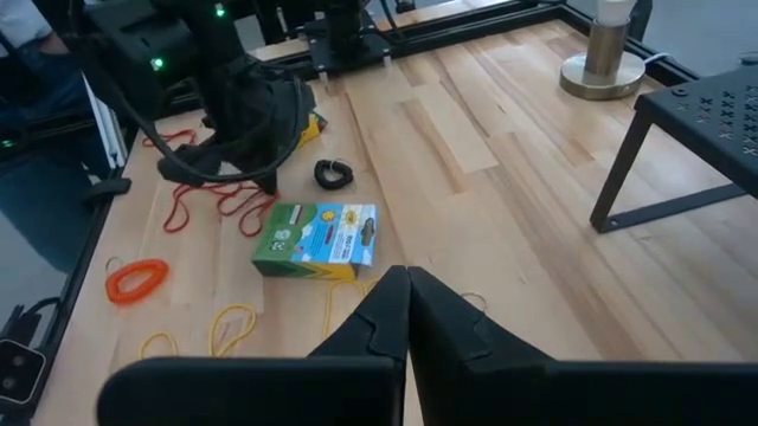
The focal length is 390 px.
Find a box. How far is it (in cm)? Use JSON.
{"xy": [316, 236], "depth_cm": 36.3}
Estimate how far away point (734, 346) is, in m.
0.270
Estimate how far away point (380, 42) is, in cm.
62.6
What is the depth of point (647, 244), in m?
0.335
